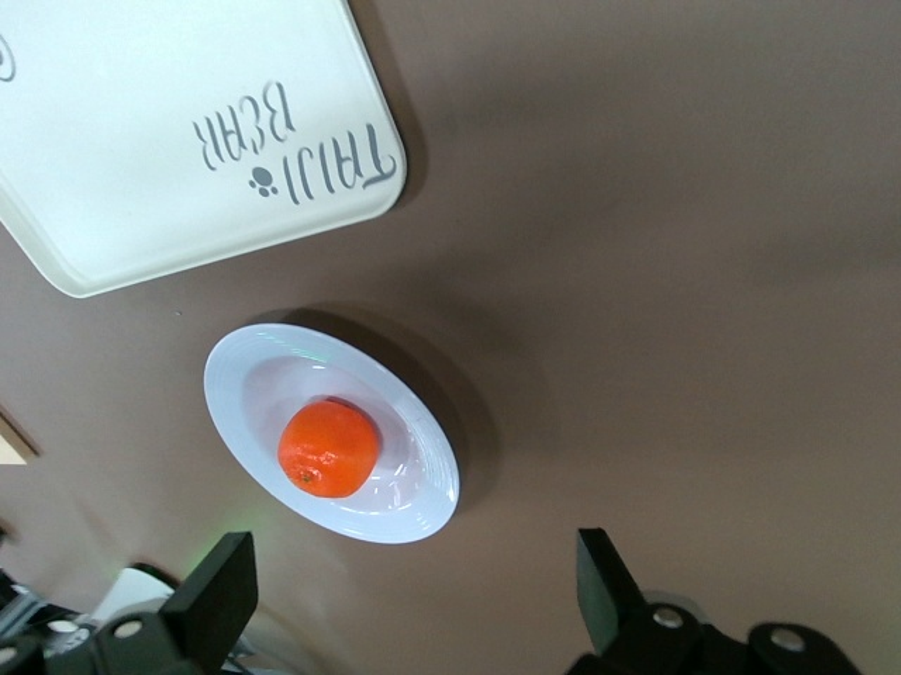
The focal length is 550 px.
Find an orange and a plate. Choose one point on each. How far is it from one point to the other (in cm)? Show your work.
Orange: at (330, 442), depth ≈ 39.2 cm
Plate: at (268, 369), depth ≈ 41.1 cm
Offset in the image plane ≈ 7.3 cm
Depth offset = 41.1 − 39.2 = 1.9 cm
Distance = √(offset in the image plane² + depth offset²) = √(7.3² + 1.9²) = 7.5 cm
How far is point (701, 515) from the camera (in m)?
0.36
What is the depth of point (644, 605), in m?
0.11
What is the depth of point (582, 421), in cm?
35.5
